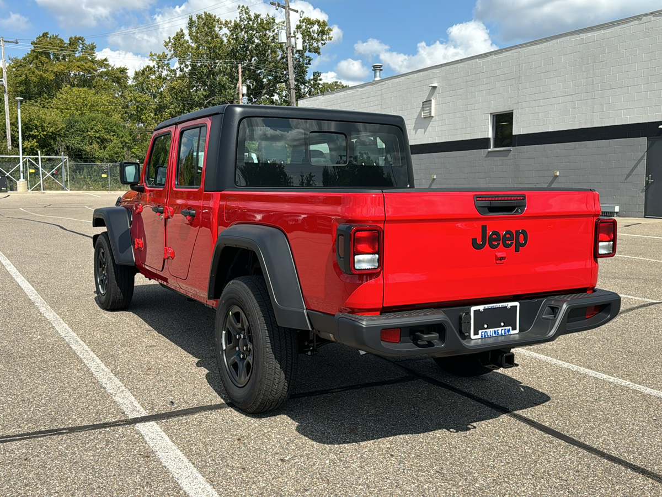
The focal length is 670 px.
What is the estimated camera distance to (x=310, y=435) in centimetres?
381

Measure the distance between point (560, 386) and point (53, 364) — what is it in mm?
3793

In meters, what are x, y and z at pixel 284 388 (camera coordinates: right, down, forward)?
(-0.27, 0.82, 3.92)

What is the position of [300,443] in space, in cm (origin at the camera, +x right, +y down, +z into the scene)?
(-17, 107, 371)

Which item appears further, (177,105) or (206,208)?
(177,105)

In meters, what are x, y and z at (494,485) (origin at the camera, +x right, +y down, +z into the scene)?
(0.78, 1.13, 3.19)

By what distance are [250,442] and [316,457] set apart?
1.38 feet

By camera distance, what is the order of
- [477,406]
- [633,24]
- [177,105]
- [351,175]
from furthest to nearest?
[177,105]
[633,24]
[351,175]
[477,406]

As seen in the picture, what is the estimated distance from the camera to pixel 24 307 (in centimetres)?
735

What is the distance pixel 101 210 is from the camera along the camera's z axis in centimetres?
711

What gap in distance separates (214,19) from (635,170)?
4131 cm

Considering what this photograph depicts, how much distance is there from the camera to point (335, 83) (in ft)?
192

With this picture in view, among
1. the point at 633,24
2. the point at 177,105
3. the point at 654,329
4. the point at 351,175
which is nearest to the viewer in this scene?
the point at 351,175

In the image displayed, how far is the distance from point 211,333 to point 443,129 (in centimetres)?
2035

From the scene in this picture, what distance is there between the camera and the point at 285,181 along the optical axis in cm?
505

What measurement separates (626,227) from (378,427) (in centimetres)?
1496

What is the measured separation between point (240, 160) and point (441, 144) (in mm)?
21228

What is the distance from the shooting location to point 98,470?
11.0 feet

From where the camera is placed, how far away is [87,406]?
14.0 ft

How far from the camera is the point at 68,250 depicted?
488 inches

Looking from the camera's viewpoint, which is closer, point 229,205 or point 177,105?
point 229,205

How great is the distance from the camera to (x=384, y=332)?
11.0 feet
